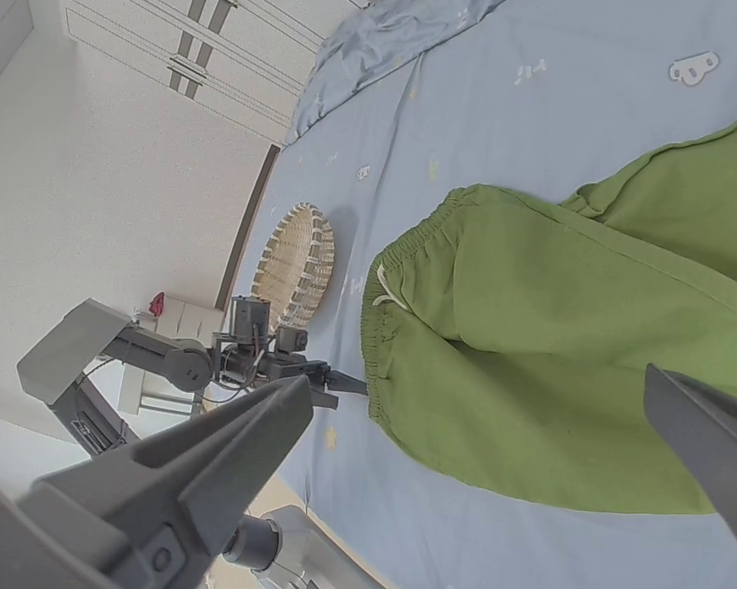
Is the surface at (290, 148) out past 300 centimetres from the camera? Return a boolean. False
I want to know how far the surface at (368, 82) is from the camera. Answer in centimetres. 84.0 centimetres.
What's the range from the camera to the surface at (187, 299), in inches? 125.9 inches.
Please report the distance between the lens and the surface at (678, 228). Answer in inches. 7.9 inches.
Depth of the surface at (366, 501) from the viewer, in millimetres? 468 millimetres.
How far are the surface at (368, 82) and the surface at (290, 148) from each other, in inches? 21.7 inches.
